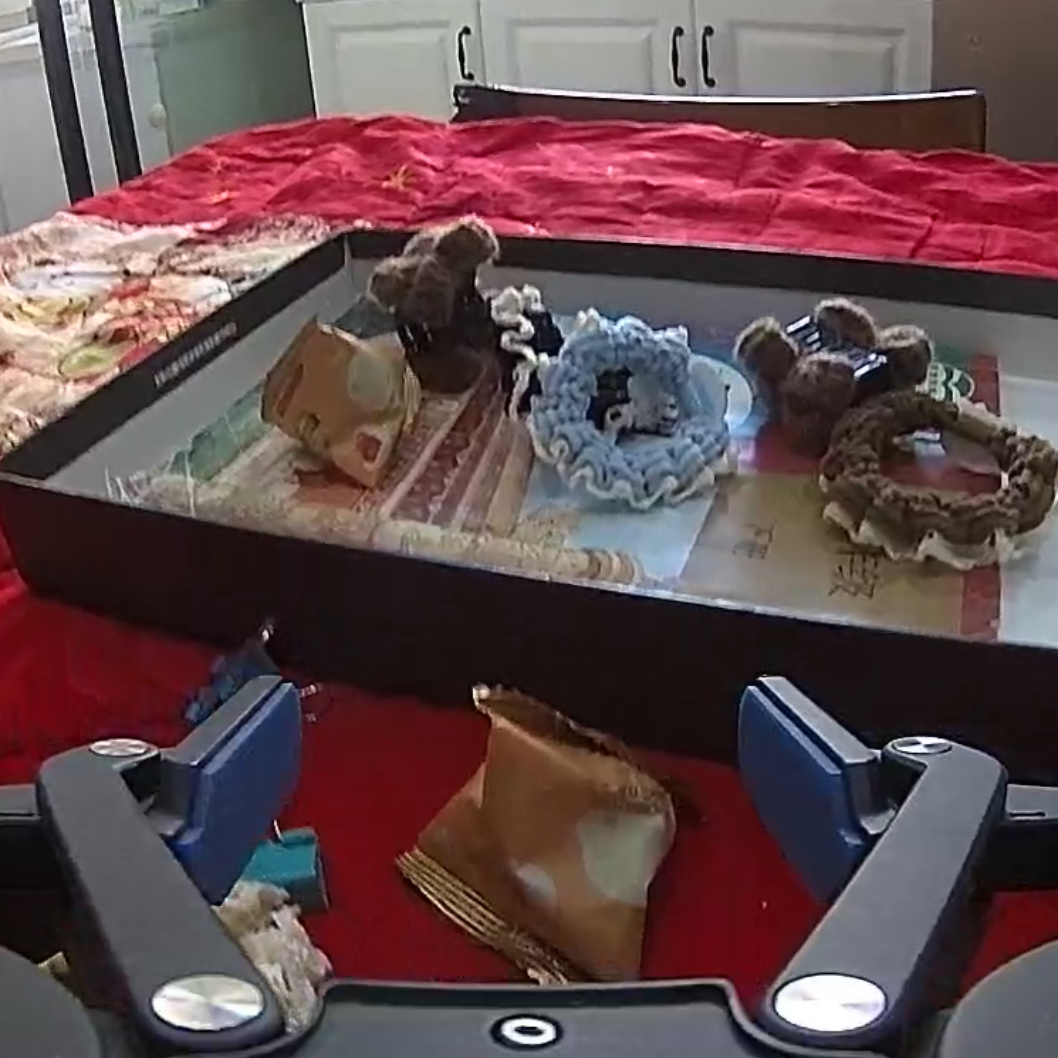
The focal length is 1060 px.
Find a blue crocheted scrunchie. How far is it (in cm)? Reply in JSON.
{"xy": [644, 450], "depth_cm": 30.3}
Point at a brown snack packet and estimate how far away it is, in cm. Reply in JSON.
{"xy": [541, 855], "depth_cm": 17.3}
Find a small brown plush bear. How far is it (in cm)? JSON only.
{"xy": [817, 368], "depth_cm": 30.5}
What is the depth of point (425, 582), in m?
0.225
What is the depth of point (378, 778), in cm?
22.3
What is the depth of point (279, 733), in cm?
11.7
